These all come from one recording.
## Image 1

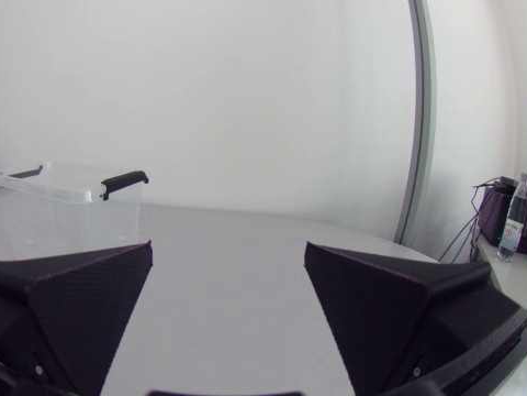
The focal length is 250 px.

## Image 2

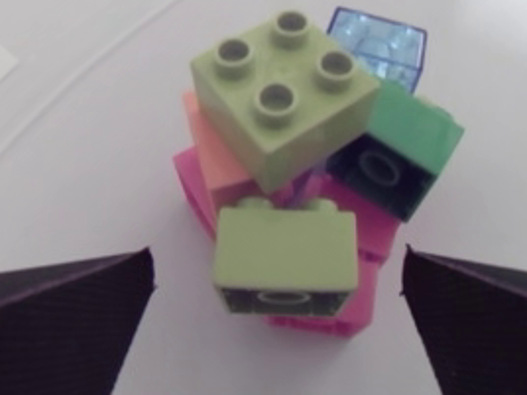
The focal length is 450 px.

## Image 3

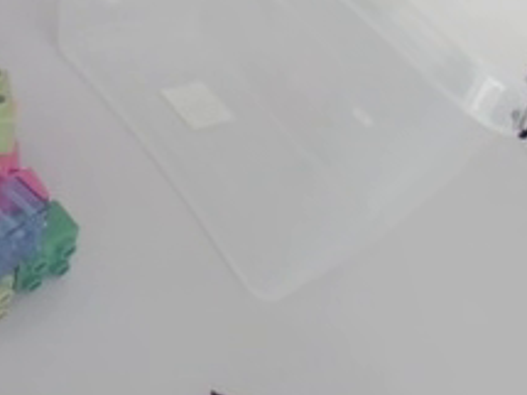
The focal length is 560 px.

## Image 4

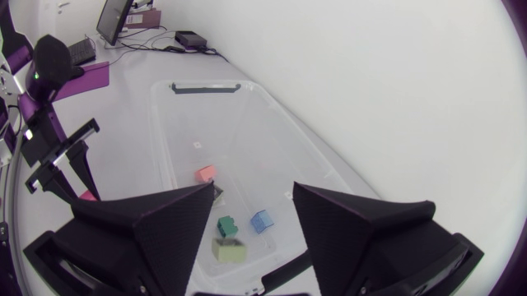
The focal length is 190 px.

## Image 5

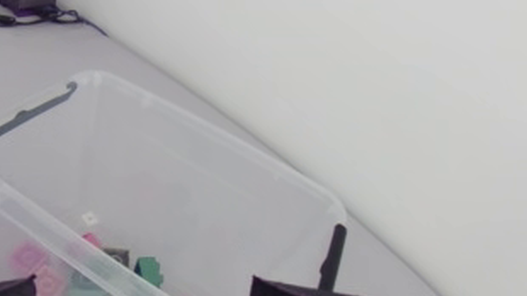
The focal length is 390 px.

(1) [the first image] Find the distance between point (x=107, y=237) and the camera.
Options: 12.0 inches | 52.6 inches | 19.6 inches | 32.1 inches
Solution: 12.0 inches
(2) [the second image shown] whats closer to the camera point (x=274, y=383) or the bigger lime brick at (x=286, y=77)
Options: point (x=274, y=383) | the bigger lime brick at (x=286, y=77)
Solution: the bigger lime brick at (x=286, y=77)
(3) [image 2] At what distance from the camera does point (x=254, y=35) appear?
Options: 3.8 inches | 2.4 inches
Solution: 3.8 inches
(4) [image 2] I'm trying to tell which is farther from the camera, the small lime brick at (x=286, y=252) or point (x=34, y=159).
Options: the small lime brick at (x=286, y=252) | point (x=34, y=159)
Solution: point (x=34, y=159)
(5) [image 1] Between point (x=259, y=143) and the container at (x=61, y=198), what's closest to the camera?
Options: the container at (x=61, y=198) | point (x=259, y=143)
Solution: the container at (x=61, y=198)
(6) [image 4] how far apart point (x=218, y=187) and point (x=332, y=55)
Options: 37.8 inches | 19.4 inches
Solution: 19.4 inches
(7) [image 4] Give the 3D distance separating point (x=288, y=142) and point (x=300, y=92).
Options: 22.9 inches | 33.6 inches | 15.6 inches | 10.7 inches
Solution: 15.6 inches
